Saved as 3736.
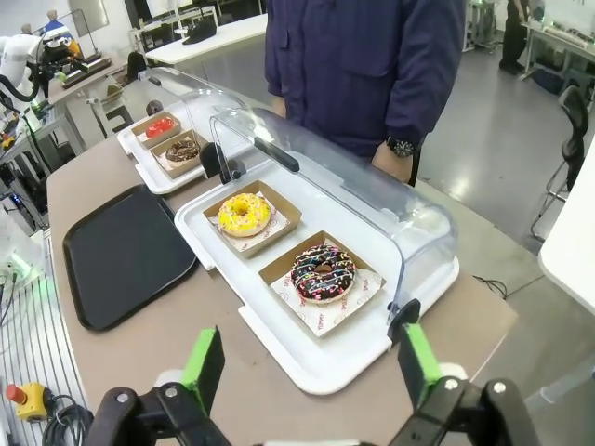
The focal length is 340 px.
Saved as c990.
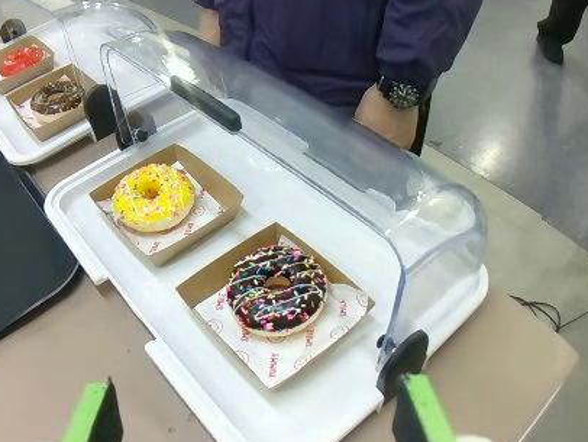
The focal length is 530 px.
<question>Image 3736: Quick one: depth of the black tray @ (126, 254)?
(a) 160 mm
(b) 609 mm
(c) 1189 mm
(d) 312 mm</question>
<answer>(b)</answer>
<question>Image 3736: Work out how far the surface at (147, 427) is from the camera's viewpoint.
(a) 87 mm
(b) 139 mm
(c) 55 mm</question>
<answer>(a)</answer>
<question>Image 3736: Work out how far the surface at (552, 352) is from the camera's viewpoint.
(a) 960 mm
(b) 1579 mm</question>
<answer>(a)</answer>
